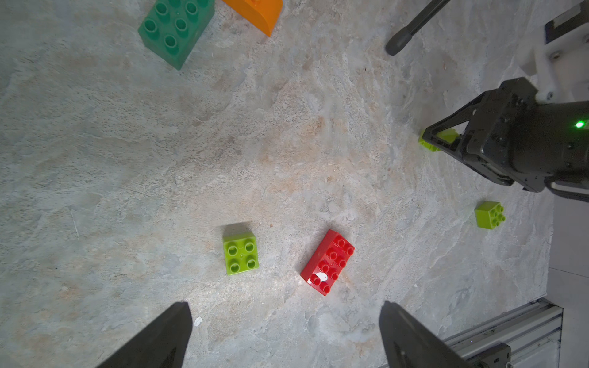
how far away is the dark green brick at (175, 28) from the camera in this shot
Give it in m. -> Approximately 0.166 metres.
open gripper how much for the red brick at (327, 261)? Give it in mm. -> Close to 36 millimetres.
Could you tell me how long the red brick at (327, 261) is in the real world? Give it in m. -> It's about 0.060 metres long.
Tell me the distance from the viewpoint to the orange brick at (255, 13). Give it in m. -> The orange brick at (255, 13) sits about 0.189 metres away.
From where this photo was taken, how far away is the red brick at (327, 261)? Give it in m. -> The depth is 0.230 metres.
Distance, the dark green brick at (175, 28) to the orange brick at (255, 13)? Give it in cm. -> Around 7.2 centimetres, point to point.
